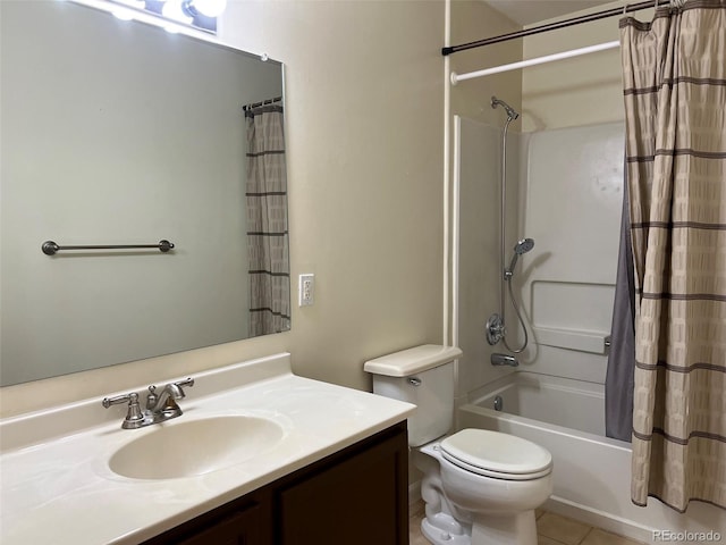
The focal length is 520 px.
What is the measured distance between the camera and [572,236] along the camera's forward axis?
301 centimetres

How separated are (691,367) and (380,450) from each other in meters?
1.24

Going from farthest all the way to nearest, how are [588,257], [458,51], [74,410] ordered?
[588,257], [458,51], [74,410]

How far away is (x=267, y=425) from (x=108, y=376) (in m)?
0.43

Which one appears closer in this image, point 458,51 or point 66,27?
point 66,27

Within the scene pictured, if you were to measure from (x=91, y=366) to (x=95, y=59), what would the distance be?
0.77m

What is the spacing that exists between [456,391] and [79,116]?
2.03 meters

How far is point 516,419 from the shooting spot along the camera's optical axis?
246 centimetres

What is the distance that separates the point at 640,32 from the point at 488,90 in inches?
39.4

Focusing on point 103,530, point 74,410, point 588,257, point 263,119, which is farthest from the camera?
point 588,257

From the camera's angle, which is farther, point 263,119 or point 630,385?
point 630,385

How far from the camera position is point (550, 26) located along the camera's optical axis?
7.09ft

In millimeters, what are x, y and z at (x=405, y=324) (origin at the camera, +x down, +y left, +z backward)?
(233, -192, -2354)

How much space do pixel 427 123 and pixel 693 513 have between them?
195 centimetres

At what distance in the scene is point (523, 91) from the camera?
321cm

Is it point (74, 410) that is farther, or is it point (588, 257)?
point (588, 257)

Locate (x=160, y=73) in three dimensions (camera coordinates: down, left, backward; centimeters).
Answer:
(-55, 56, -145)

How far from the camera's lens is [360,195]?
2068mm

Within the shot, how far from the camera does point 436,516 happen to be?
2.21 m

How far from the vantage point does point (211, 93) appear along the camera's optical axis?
158 centimetres

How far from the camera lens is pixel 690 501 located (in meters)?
1.99

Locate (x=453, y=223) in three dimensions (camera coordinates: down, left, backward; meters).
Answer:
(-0.25, -0.45, -2.61)

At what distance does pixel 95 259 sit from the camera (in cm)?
133
